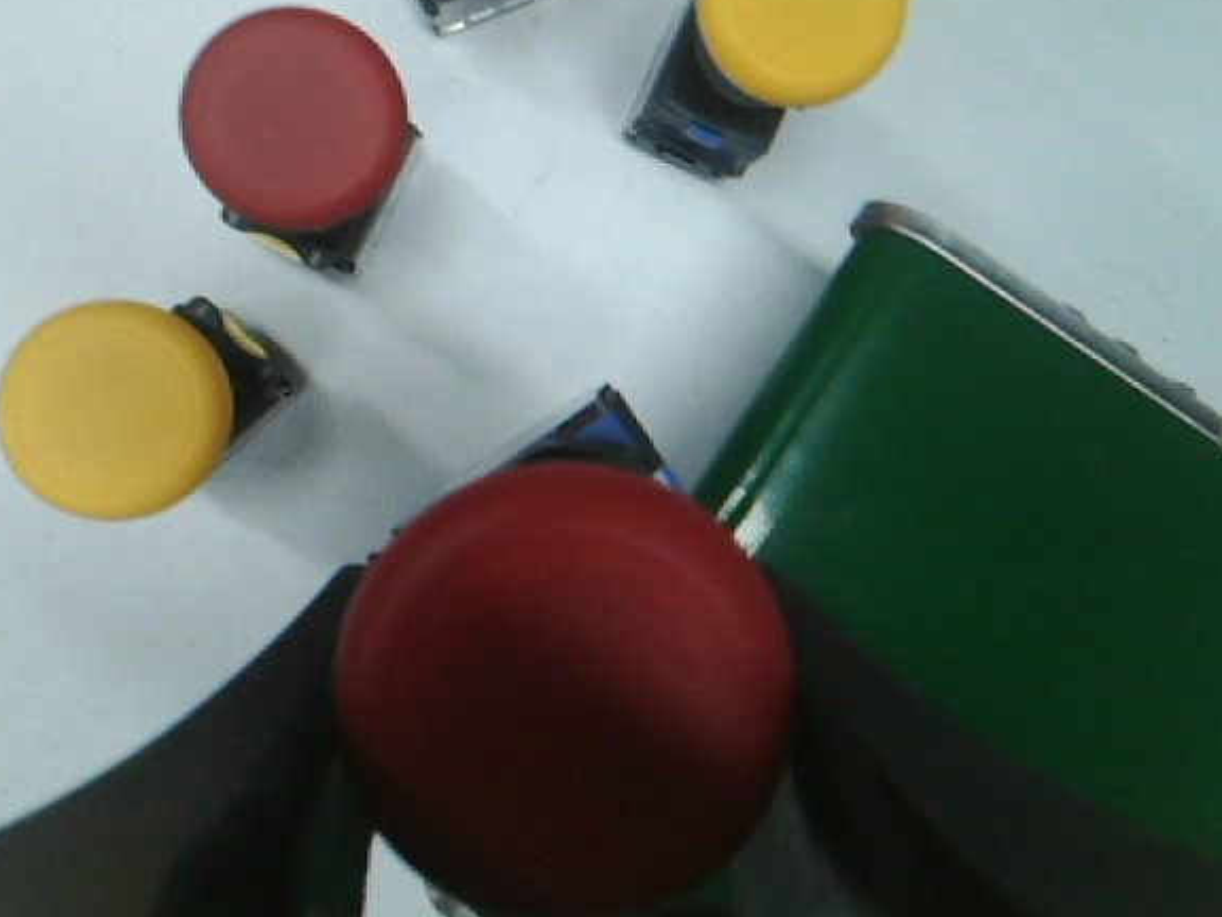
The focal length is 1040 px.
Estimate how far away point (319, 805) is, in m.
0.088
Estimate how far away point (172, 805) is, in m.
0.071
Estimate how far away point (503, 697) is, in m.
0.090
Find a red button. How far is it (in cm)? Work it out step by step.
Position in the image: (293, 119)
Endpoints: (181, 119), (406, 119)
Apparent size = 406 - 181 = 225 px
Real size ~ 3.8 cm
Distance from the camera = focal length * real size / apparent size = 1040 * 3.8 / 225 = 17.6 cm
